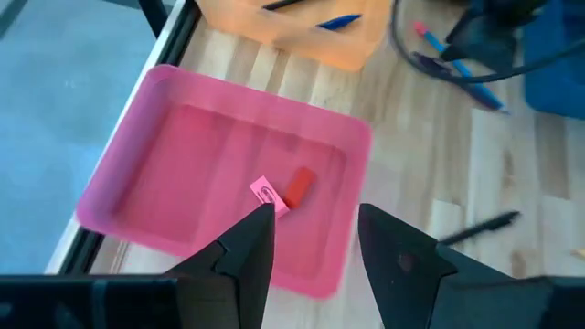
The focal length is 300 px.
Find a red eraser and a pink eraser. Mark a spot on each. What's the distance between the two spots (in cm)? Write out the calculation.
Red eraser: pixel (303, 177), depth ≈ 35.3 cm
Pink eraser: pixel (262, 190), depth ≈ 34.6 cm
Offset across the image ≈ 5.0 cm
Depth offset = 35.3 - 34.6 = 0.7 cm
Distance = √(offset across the image² + depth offset²) = √(5.0² + 0.7²) = 5.0 cm
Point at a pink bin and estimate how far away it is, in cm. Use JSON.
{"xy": [212, 133], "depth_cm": 36.9}
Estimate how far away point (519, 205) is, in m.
0.37
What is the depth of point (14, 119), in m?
1.31
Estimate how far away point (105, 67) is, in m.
1.42
